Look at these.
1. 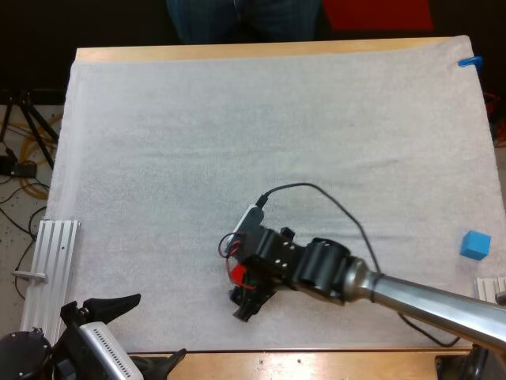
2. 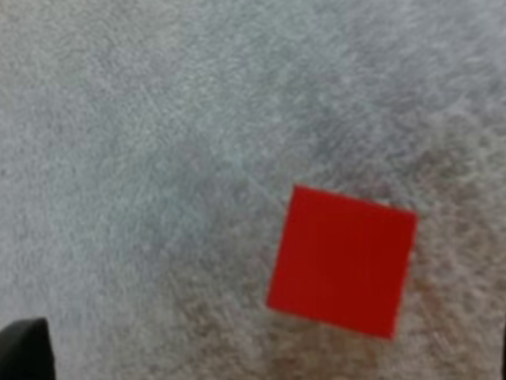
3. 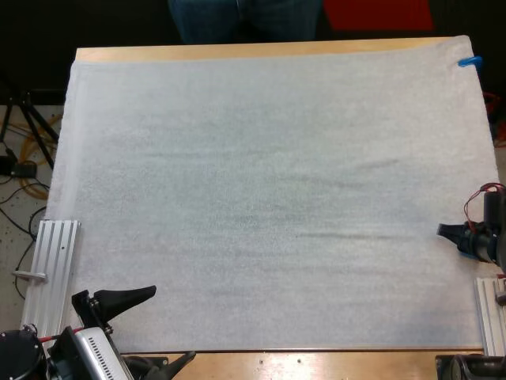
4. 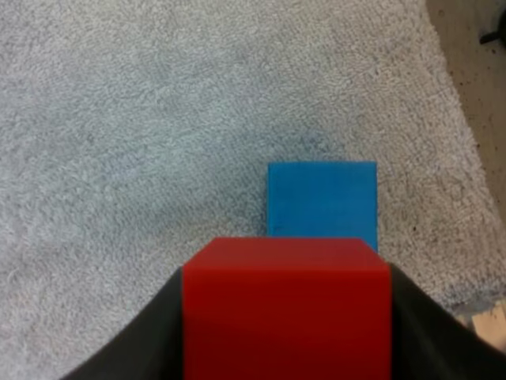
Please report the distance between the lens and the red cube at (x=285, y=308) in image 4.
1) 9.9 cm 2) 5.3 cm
1) 9.9 cm
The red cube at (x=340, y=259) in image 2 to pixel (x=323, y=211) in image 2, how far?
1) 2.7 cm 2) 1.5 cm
2) 1.5 cm
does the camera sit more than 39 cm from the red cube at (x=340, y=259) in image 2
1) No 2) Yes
1) No
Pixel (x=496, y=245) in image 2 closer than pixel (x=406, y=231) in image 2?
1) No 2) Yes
1) No
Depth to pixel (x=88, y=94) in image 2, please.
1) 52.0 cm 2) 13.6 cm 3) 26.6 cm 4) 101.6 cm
3) 26.6 cm
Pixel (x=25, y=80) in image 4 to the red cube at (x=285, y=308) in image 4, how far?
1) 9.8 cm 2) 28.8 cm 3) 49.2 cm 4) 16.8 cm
4) 16.8 cm
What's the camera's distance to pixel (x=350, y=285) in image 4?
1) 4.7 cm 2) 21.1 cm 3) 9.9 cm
3) 9.9 cm
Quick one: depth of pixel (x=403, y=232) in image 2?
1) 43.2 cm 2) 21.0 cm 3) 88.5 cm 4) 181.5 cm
2) 21.0 cm
